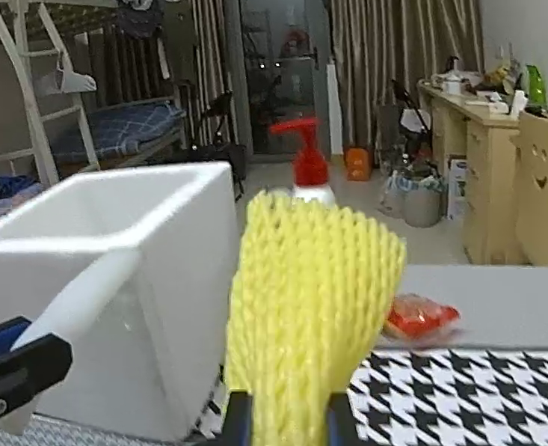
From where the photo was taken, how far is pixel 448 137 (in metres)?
2.49

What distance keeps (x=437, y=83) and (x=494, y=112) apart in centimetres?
121.7

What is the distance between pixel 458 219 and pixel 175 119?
2.28 m

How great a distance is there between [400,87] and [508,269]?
9.169 ft

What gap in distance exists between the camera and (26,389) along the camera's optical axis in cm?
13.0

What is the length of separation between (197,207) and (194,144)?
370.8 cm

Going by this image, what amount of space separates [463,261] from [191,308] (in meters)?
2.06

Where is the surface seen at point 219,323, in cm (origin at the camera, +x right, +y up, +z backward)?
(-4.6, -8.4, -37.7)

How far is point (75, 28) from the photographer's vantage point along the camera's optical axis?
10.220 ft

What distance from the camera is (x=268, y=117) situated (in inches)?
158.53

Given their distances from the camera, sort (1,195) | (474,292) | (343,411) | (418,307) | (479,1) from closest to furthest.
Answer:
(343,411) < (418,307) < (474,292) < (1,195) < (479,1)

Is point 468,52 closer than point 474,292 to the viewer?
No

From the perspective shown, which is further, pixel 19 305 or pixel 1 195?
pixel 1 195

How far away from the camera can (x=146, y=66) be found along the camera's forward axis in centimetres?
378.7

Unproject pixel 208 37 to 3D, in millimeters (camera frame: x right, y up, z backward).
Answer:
(-556, 1580, -3649)

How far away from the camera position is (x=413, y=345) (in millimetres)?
389

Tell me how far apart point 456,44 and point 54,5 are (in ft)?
9.56

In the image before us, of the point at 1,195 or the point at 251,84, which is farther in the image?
the point at 251,84

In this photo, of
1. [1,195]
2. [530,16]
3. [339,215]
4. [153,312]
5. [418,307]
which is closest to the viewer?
[339,215]

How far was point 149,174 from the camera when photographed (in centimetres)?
40.8

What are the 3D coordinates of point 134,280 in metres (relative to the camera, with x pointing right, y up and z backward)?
(-0.079, -0.031, -0.252)

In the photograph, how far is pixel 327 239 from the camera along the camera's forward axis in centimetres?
15.5

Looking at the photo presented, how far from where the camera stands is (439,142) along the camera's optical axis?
8.688 ft
